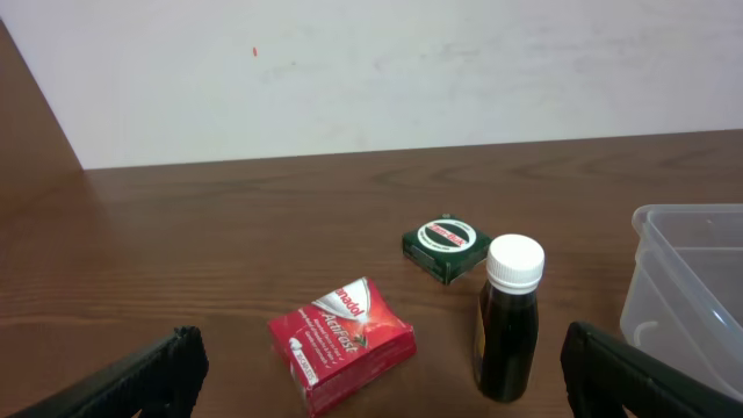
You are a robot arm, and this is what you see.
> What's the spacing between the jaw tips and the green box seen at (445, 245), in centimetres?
About 27.0 cm.
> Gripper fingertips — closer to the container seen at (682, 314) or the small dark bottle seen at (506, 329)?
The small dark bottle.
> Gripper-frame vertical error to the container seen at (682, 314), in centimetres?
Down: 6.9 cm.
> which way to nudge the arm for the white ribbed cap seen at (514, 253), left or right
Right.
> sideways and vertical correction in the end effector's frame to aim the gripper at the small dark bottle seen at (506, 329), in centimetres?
Right: 7.7 cm / down: 8.6 cm.
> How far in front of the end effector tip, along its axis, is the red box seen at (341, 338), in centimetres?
About 12.5 cm.
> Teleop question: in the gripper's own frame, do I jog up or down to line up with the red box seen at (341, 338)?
Down.
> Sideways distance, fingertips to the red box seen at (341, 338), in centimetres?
Left: 2.2 cm.
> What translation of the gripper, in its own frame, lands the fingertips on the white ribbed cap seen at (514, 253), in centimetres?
Right: 7.8 cm / down: 4.1 cm / forward: 10.5 cm.
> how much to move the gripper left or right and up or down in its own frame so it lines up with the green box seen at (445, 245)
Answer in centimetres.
Right: 6.7 cm / down: 11.5 cm.
